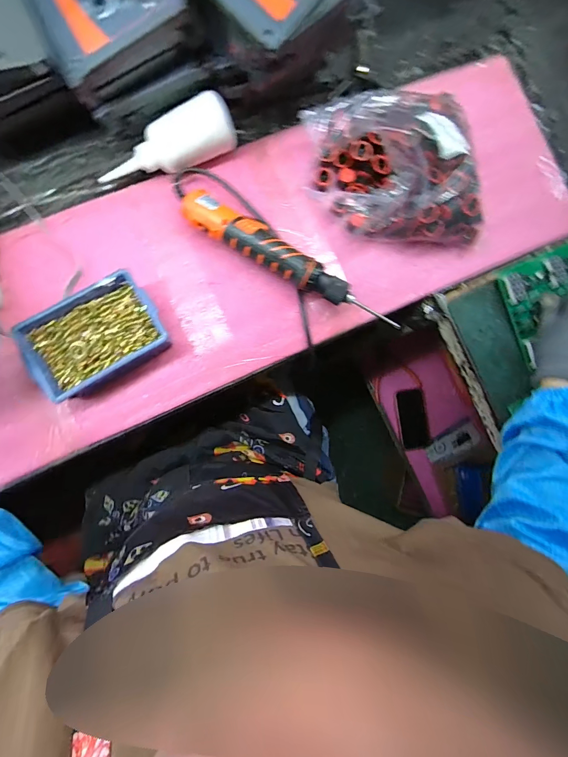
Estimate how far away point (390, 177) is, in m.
0.383
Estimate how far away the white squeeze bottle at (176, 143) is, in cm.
42.5
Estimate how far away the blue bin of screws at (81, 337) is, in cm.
40.6
